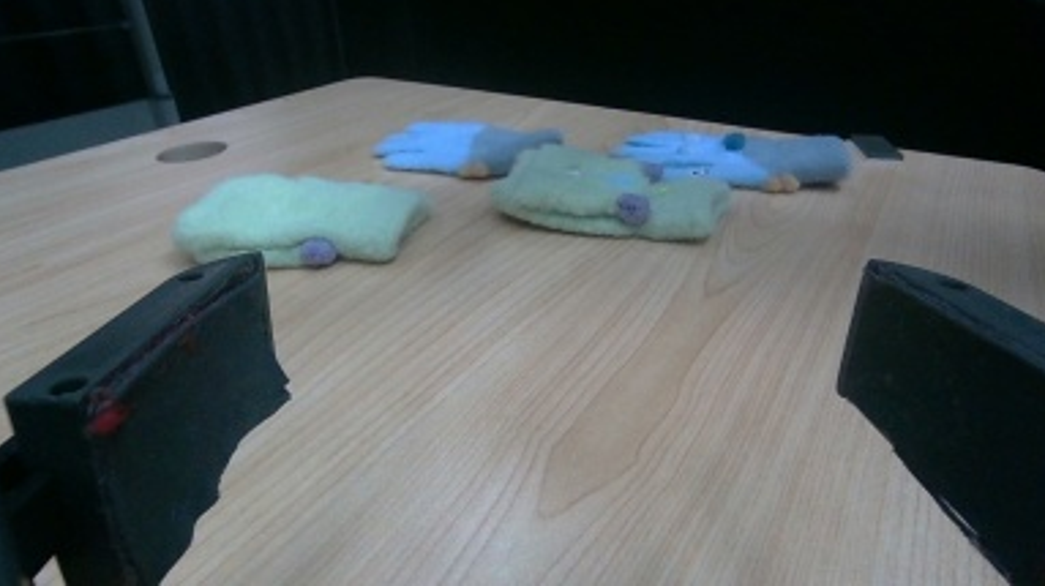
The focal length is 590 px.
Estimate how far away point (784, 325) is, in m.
0.226
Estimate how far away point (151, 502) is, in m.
0.065
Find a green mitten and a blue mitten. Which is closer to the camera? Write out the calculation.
Green mitten: pixel (312, 222), depth ≈ 27.9 cm
Blue mitten: pixel (465, 148), depth ≈ 39.2 cm
Compare the depths: 27.9 < 39.2
Answer: green mitten
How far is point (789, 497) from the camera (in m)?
0.158
